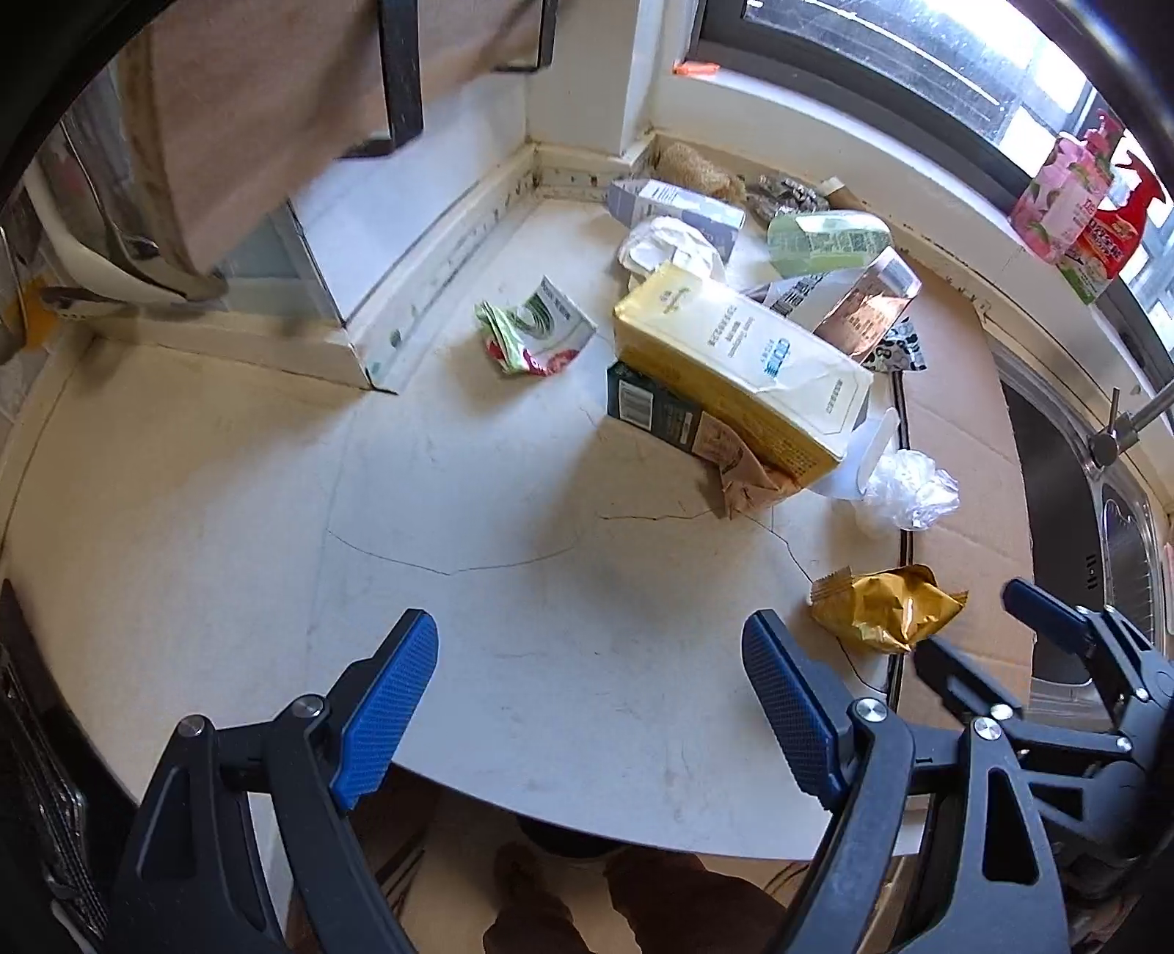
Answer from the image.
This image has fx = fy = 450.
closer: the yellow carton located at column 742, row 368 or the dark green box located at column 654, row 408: the yellow carton
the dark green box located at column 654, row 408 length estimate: 0.052 metres
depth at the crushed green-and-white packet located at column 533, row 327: 0.268 metres
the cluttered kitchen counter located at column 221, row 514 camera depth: 0.212 metres
